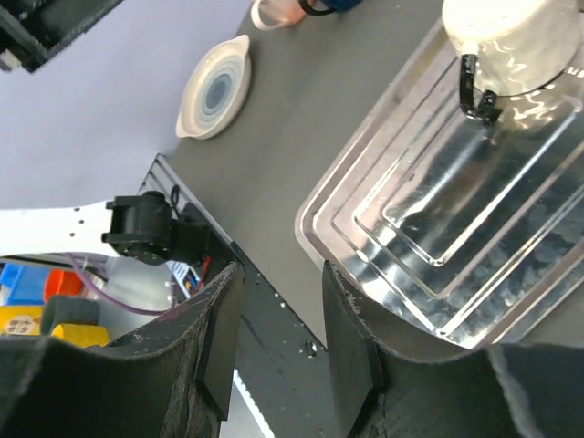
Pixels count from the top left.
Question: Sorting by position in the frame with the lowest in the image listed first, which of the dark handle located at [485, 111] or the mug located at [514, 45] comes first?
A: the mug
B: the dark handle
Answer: B

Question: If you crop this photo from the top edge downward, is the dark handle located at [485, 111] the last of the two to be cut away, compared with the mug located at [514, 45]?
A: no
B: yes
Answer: B

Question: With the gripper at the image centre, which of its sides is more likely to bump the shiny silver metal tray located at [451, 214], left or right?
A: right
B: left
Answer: A

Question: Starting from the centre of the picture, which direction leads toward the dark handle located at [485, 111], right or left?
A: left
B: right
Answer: B

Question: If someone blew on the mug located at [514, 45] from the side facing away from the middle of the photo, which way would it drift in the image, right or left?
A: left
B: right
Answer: A

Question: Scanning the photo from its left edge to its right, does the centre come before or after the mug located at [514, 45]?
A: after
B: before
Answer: B

